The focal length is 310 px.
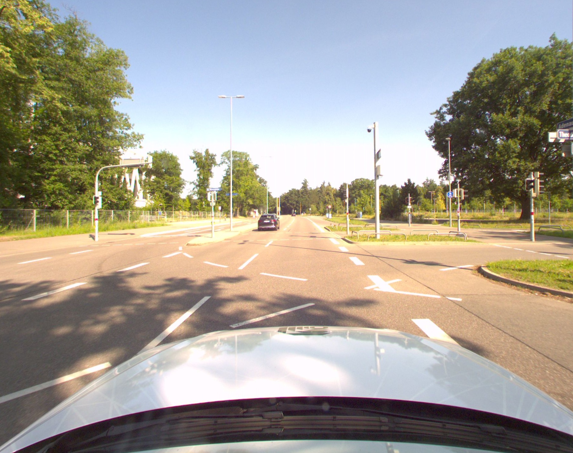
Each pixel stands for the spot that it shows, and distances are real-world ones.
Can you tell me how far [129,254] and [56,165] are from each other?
2446 centimetres

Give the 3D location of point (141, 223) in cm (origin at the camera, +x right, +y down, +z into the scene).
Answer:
(-1977, -49, 4315)

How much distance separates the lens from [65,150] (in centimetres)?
3050

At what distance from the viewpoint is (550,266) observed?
280 inches

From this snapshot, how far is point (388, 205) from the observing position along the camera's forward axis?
2015 inches

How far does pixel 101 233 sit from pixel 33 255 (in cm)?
1391

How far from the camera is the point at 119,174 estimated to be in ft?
140

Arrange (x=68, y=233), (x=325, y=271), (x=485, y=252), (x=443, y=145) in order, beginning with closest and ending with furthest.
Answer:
(x=325, y=271) → (x=485, y=252) → (x=68, y=233) → (x=443, y=145)

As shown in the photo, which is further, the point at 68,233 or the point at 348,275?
the point at 68,233

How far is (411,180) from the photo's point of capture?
4695 centimetres

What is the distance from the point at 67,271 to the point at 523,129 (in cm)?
3667

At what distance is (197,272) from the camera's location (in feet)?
27.7

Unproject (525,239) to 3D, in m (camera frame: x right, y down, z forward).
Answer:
(12.55, 0.66, 15.63)

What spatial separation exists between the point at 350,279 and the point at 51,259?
40.2 feet

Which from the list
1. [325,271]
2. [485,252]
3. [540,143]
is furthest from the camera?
[540,143]

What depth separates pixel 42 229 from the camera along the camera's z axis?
90.0 ft

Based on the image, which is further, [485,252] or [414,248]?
[414,248]

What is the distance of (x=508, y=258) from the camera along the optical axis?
976cm

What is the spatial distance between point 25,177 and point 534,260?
3455cm

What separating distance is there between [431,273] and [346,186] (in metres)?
14.4

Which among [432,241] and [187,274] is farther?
[432,241]

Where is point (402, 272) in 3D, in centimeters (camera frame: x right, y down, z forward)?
(286, 110, 746)

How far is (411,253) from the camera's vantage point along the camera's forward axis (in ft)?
36.2
